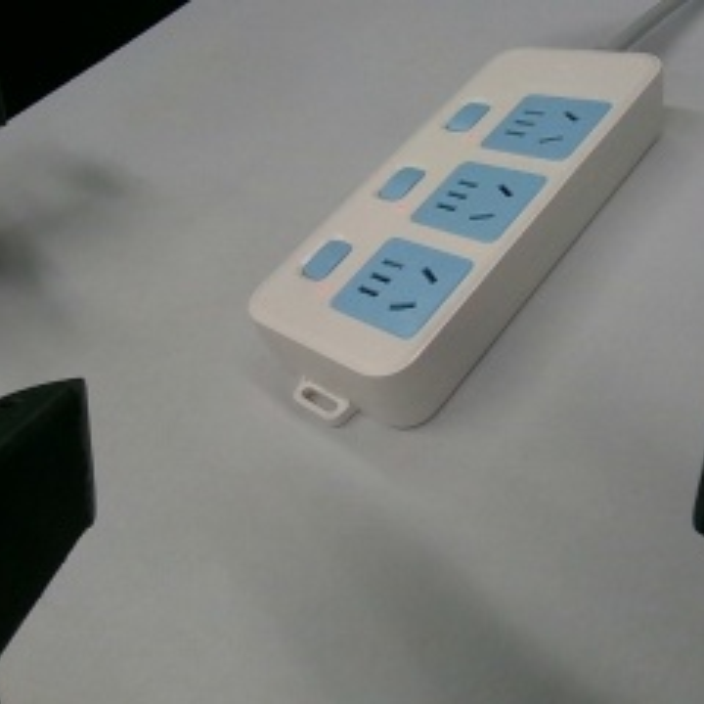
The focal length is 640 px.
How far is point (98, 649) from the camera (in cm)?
18.8
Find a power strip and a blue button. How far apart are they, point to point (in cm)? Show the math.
Power strip: at (391, 300), depth ≈ 19.5 cm
Blue button: at (330, 253), depth ≈ 21.9 cm
Offset in the image plane ≈ 2.6 cm
Depth offset = 21.9 − 19.5 = 2.4 cm
Straight-line distance = √(offset in the image plane² + depth offset²) = √(2.6² + 2.4²) = 3.5 cm
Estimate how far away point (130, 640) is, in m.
0.186
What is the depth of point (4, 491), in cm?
7.2
